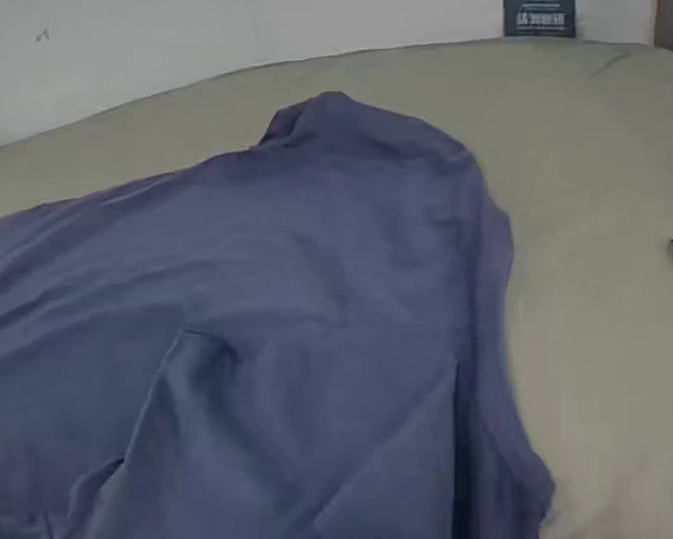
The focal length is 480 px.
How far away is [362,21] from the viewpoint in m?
1.057

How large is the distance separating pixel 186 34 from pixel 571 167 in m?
1.049

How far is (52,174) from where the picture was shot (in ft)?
2.434

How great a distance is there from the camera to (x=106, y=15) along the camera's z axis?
107.9cm

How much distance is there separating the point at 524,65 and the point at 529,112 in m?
0.273

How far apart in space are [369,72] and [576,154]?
0.496 meters

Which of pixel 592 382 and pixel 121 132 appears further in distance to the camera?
pixel 121 132

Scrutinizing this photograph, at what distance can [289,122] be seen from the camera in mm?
490

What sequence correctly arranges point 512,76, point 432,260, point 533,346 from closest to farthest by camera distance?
point 533,346 → point 432,260 → point 512,76

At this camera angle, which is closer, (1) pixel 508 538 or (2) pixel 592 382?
(1) pixel 508 538

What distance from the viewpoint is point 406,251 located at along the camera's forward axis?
0.331m

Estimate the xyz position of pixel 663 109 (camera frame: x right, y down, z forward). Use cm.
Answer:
(39.3, -21.8, 48.3)

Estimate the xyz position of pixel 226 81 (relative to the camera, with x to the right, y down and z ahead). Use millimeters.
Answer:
(-258, -424, 1032)

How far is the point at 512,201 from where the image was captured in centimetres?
37.1

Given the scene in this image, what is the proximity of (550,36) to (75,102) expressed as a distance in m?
1.265

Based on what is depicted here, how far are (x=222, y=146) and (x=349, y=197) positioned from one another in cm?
28.1

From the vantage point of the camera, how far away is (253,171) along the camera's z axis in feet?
1.515

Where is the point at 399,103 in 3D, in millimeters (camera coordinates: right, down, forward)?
(78, -224, 620)

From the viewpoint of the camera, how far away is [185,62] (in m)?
1.143

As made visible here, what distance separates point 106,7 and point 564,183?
1230 millimetres

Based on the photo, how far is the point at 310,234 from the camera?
365 millimetres

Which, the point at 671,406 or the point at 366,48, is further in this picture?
the point at 366,48

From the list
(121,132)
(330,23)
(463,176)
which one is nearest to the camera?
(463,176)
